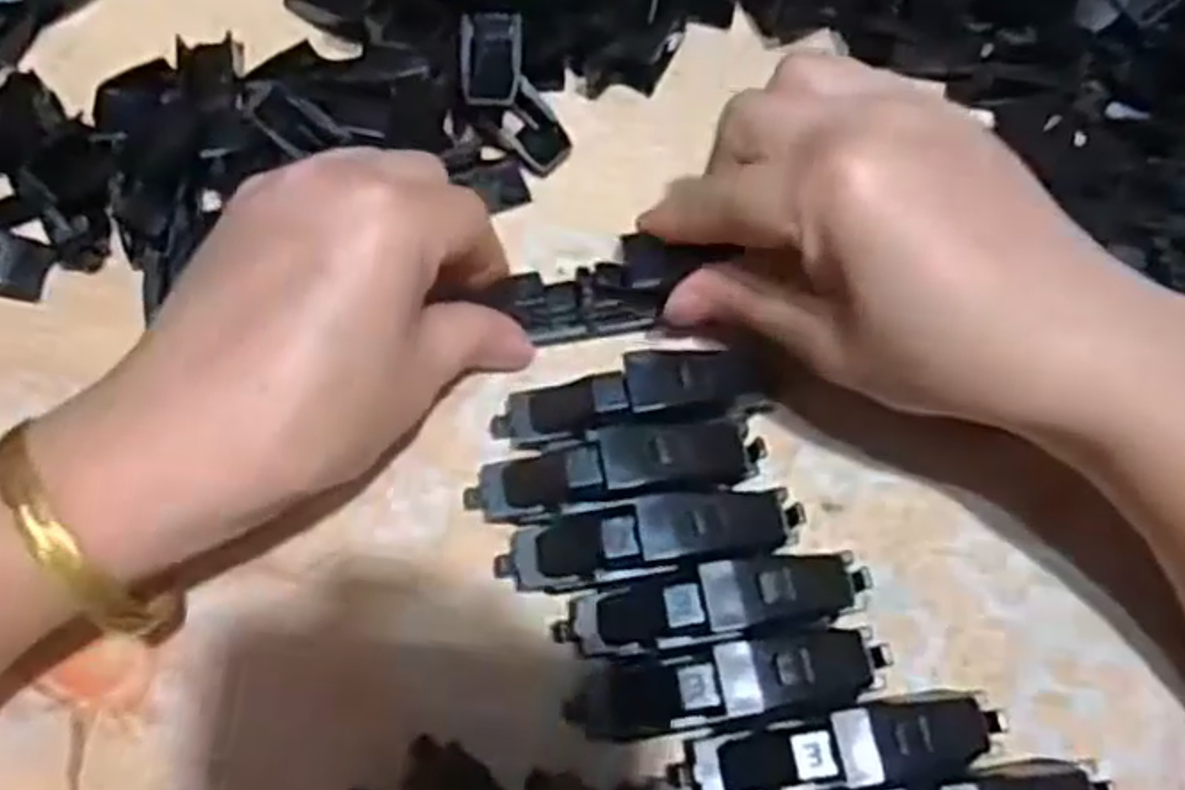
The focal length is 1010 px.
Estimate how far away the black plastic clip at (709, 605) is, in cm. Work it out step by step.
Edges: (553, 632), (864, 577)
Real span: about 8.3 cm
Apparent span = sqrt((864 - 553)^2 + (632 - 577)^2) = 316 px
Distance from the camera = focal length * real span / apparent span = 1010 * 8.3 / 316 = 26.5 cm
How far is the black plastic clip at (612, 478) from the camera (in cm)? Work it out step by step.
Edges: (464, 497), (759, 442)
Real span: about 8.4 cm
Apparent span = sqrt((759 - 464)^2 + (497 - 442)^2) = 300 px
Distance from the camera = focal length * real span / apparent span = 1010 * 8.4 / 300 = 28.3 cm
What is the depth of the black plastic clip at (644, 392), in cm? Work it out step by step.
Edges: (490, 423), (764, 374)
Real span: about 7.9 cm
Apparent span = sqrt((764 - 490)^2 + (423 - 374)^2) = 278 px
Distance from the camera = focal length * real span / apparent span = 1010 * 7.9 / 278 = 28.7 cm
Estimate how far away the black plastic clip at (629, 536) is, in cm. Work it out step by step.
Edges: (495, 569), (800, 507)
Real span: about 8.4 cm
Apparent span = sqrt((800 - 495)^2 + (569 - 507)^2) = 311 px
Distance from the camera = focal length * real span / apparent span = 1010 * 8.4 / 311 = 27.3 cm
